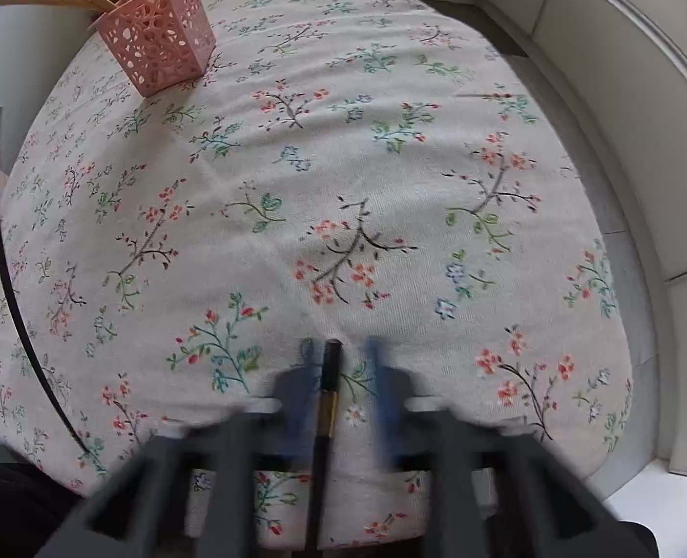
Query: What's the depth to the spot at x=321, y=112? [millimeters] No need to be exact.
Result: 164mm
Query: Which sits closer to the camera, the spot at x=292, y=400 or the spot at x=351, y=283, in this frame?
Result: The spot at x=292, y=400
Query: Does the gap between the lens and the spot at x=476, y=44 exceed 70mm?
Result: Yes
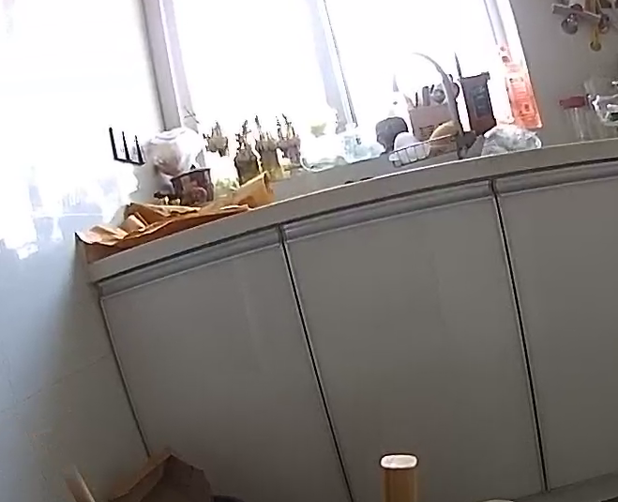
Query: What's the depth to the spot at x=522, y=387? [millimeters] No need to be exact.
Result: 1034mm
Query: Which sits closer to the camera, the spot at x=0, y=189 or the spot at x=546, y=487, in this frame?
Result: The spot at x=0, y=189
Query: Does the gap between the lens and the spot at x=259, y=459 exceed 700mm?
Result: Yes
